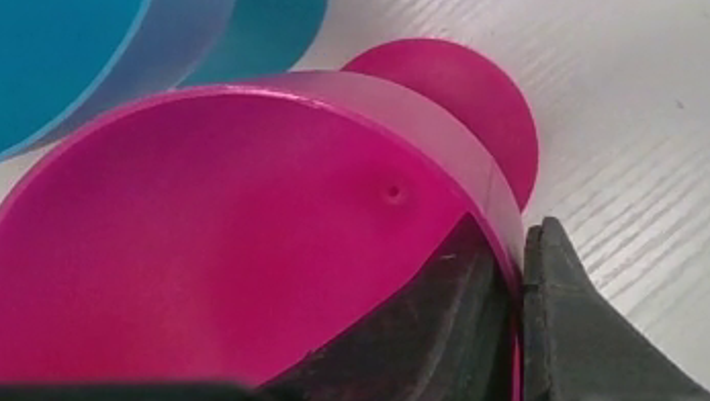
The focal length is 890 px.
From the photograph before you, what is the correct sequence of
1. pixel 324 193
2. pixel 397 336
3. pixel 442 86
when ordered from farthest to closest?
pixel 442 86, pixel 324 193, pixel 397 336

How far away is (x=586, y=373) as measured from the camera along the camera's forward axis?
80 millimetres

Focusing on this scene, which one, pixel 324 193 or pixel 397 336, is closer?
pixel 397 336

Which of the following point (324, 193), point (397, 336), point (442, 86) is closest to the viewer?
point (397, 336)

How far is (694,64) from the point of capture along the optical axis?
0.28 metres

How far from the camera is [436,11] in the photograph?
287 mm

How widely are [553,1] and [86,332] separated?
0.19 m

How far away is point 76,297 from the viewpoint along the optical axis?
150 millimetres

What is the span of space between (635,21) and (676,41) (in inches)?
0.61

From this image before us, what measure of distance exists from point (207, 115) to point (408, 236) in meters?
0.04

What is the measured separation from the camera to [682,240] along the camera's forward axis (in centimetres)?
28.7

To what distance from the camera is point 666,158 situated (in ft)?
0.93

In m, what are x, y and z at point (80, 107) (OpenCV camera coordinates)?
(-0.039, -0.014, 0.139)

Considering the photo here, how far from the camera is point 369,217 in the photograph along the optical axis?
0.16 metres

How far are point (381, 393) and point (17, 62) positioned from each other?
153mm

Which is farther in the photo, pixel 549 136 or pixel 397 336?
pixel 549 136

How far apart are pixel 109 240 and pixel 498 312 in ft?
0.22

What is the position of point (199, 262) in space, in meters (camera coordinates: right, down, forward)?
(-0.025, 0.010, 0.161)

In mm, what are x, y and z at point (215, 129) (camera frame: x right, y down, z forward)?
(-22, -12, 152)

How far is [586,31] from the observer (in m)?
0.28

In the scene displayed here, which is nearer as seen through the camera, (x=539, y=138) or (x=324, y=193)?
(x=324, y=193)

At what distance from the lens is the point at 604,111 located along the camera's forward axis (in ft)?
0.93

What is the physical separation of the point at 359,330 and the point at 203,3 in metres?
0.08
